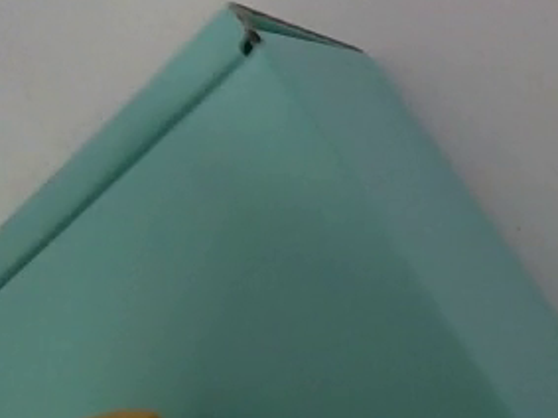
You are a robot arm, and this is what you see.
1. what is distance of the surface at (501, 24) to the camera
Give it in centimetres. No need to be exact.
12
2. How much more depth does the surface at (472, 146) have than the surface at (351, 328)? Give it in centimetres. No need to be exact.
3
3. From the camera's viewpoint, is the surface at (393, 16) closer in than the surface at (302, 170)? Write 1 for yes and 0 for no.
0
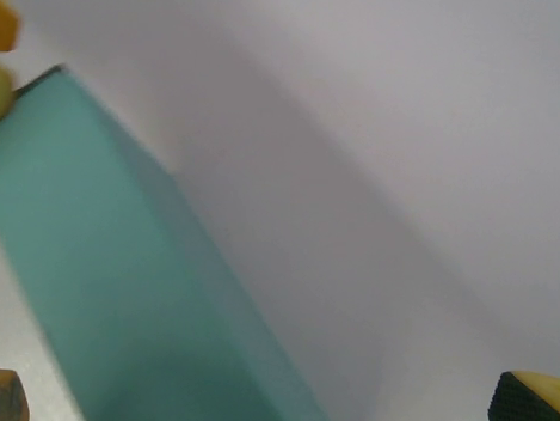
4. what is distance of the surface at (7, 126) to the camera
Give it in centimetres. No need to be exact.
14
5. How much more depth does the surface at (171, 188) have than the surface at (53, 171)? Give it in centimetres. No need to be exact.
10
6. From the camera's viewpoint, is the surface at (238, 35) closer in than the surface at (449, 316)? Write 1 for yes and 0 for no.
0
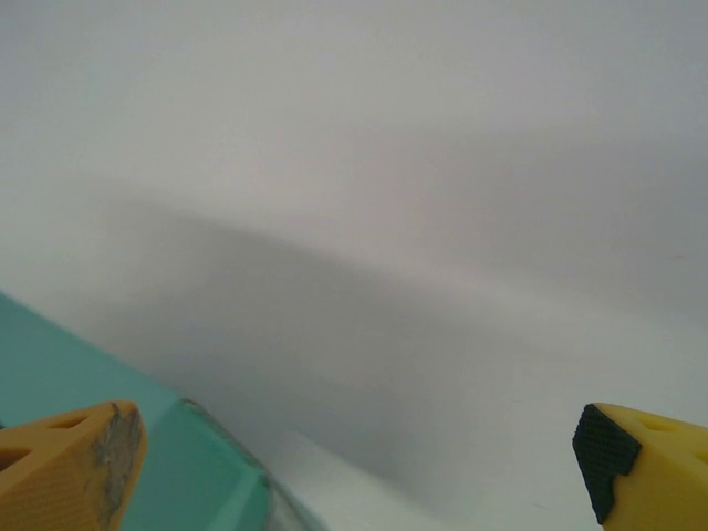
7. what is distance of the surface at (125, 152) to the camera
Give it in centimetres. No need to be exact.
40
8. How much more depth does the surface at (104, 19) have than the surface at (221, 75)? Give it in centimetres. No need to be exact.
8
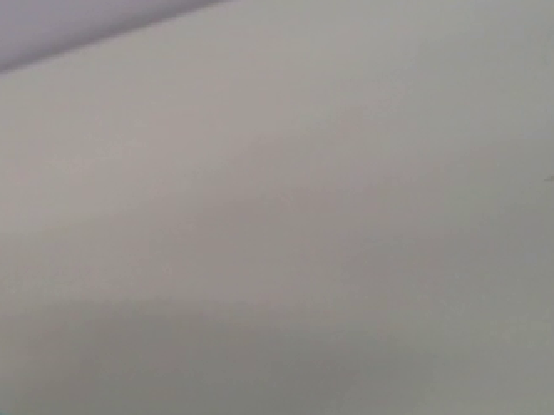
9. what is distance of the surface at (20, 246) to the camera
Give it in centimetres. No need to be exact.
45
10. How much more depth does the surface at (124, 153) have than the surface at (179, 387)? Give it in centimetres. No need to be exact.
12
